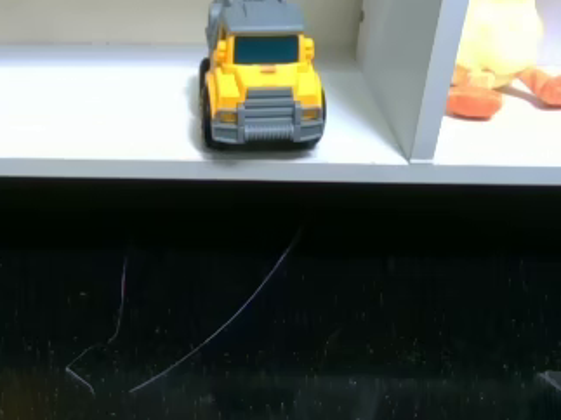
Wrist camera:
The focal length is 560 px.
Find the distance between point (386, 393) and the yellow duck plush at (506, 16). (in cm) 23.1 cm
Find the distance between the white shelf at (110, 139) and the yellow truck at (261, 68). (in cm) 9.5 cm
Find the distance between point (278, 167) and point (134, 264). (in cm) 13.2 cm
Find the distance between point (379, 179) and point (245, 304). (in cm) 10.9 cm
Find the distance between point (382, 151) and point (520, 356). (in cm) 13.6 cm
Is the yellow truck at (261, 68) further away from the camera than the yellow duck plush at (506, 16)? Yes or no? No
